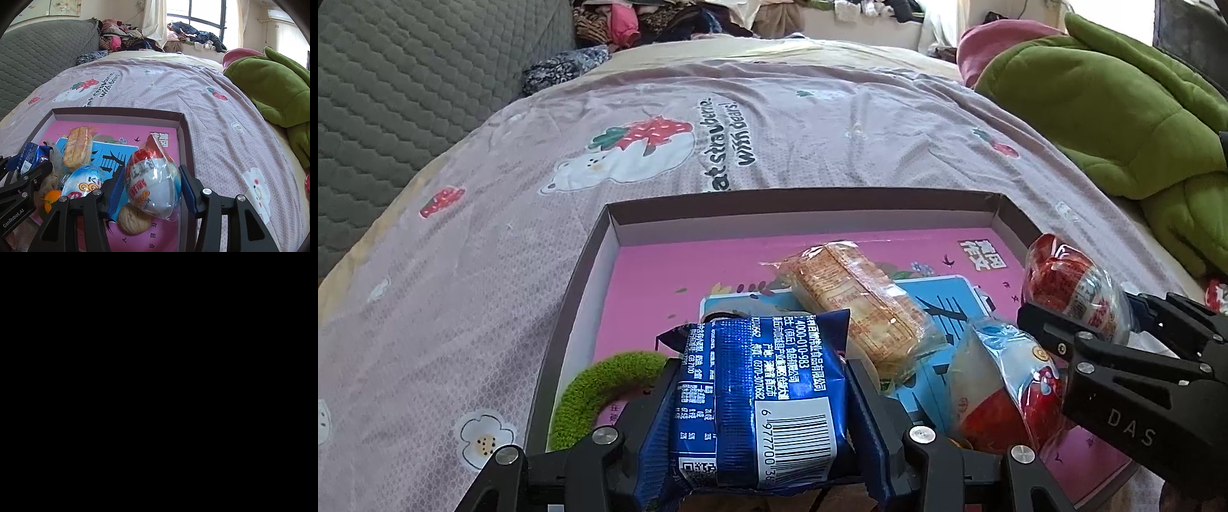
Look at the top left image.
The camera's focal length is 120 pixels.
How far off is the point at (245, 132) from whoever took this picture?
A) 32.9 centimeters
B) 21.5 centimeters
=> B)
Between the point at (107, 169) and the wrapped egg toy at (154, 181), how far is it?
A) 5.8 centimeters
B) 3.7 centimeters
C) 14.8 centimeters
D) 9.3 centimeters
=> D)
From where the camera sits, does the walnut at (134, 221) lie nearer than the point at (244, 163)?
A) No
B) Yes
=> B)
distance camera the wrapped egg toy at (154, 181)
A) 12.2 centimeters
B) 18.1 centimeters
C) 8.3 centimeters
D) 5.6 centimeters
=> C)
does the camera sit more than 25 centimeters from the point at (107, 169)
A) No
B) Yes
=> A)
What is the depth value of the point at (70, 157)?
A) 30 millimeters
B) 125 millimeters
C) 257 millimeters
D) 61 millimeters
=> B)
